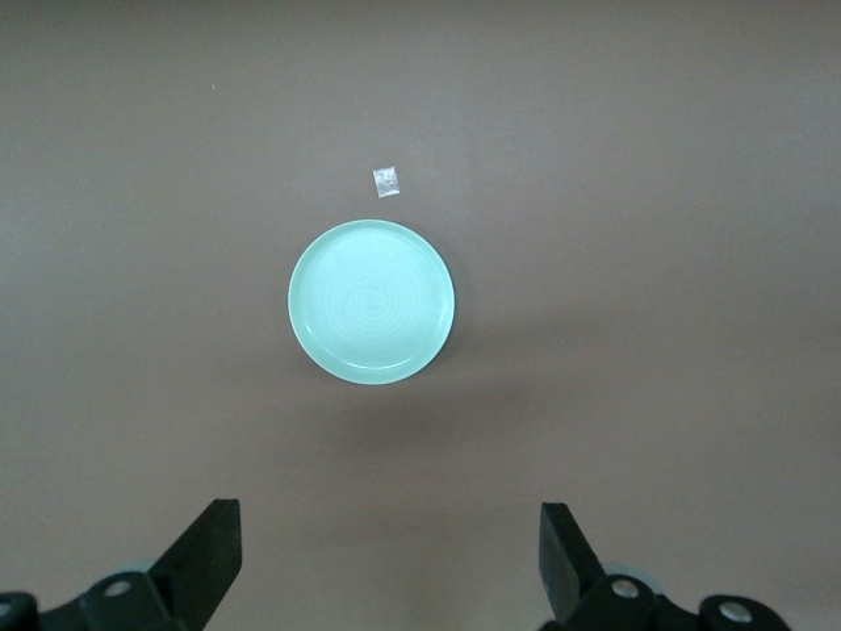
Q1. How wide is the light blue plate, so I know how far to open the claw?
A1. 19 centimeters

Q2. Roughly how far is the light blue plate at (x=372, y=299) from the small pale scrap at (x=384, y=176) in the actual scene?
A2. 14 centimeters

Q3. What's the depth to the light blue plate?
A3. 58 centimeters

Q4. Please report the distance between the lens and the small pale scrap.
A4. 56 centimeters

